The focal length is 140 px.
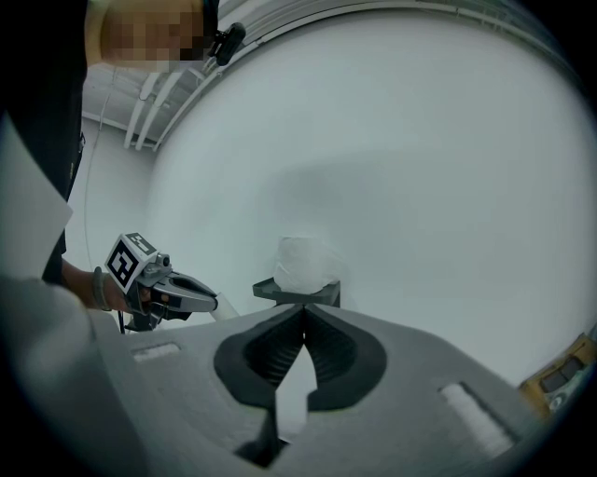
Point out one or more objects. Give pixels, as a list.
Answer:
- roll (303, 263)

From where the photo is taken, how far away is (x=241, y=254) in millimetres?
420

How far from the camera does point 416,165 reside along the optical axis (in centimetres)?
25.2

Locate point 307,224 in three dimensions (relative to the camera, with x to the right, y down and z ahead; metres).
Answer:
(0.020, -0.027, 0.346)

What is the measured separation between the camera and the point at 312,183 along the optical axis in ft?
1.136

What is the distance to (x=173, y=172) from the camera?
66.6cm

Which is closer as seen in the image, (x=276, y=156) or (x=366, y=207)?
(x=366, y=207)

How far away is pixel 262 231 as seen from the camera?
1.297ft

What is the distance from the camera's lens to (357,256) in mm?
294

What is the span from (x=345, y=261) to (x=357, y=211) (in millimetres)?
114

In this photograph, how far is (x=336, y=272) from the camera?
31.0cm

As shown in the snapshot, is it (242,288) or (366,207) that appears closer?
(366,207)

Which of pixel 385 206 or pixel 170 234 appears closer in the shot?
pixel 385 206

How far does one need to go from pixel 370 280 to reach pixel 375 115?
0.427 m

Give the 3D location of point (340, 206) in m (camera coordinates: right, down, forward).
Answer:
(0.095, -0.066, 0.318)

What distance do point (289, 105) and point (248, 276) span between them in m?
0.581

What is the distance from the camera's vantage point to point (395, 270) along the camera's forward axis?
262mm

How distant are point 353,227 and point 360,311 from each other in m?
0.192
